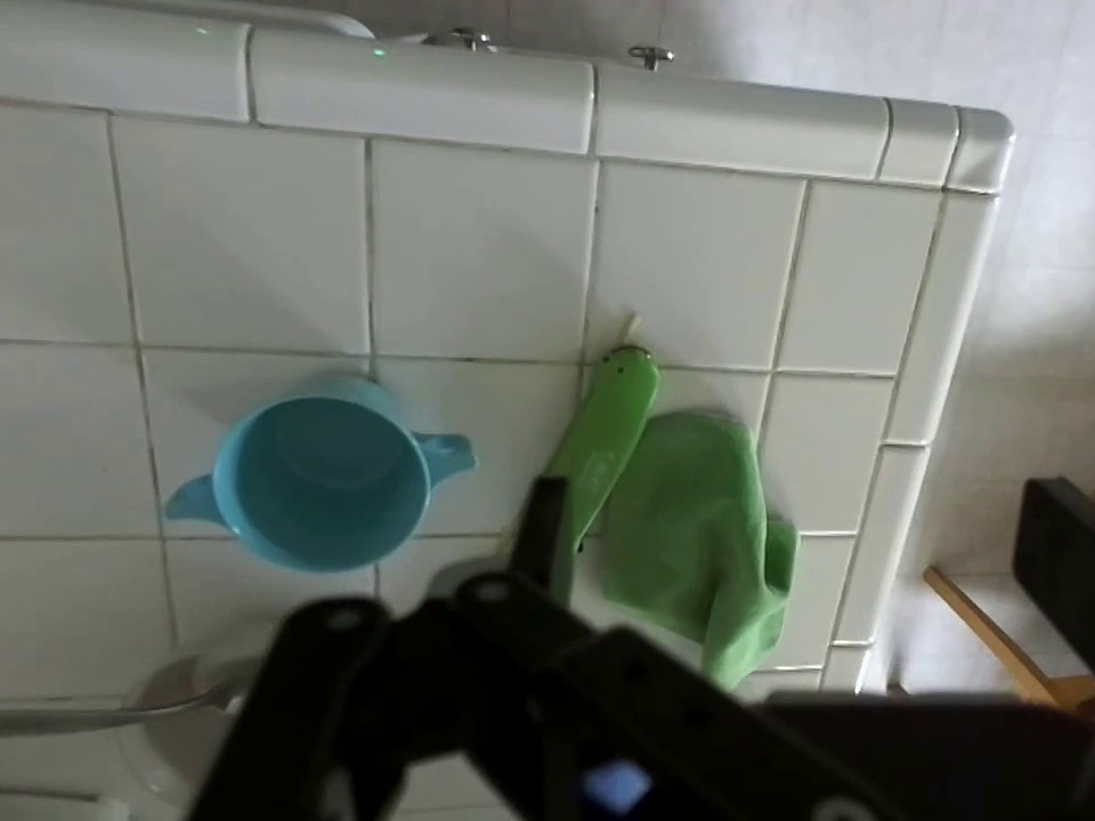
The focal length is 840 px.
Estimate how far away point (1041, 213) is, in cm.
149.2
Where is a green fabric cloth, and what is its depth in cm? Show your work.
Position in the image: (696, 545)
Edges: (679, 634), (727, 418)
Span in the image = √((727 − 679)² + (634 − 418)²) = 221 px
Real span ≈ 13.9 cm
Depth = focal length × real span ÷ span in the image = 840 × 13.9 ÷ 221 = 52.8 cm
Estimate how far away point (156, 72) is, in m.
0.373
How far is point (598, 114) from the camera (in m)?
0.409
